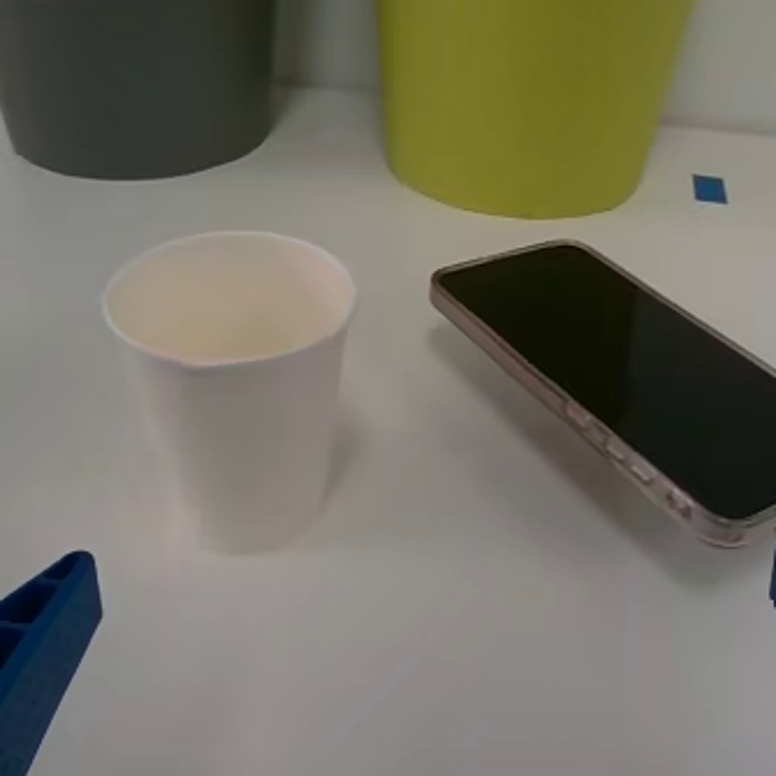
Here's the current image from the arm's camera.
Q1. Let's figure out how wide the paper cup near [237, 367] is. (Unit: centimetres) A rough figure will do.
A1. 6 centimetres

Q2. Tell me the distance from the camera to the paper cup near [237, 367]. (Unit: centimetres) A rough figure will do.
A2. 24 centimetres

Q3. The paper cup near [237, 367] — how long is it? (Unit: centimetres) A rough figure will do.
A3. 10 centimetres

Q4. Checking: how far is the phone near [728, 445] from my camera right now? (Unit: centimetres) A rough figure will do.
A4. 29 centimetres

